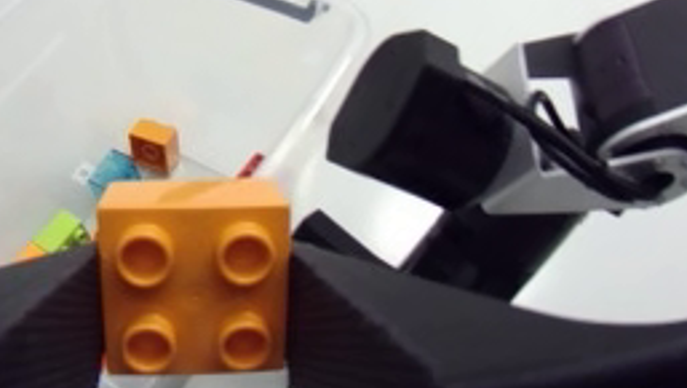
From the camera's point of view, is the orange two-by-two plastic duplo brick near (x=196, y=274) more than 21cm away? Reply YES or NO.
NO
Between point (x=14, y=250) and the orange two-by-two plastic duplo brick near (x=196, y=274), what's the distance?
33.2cm
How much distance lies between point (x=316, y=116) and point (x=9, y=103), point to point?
18.4cm
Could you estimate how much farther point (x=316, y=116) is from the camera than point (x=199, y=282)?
16.8cm
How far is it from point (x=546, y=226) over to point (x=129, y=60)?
28.5cm
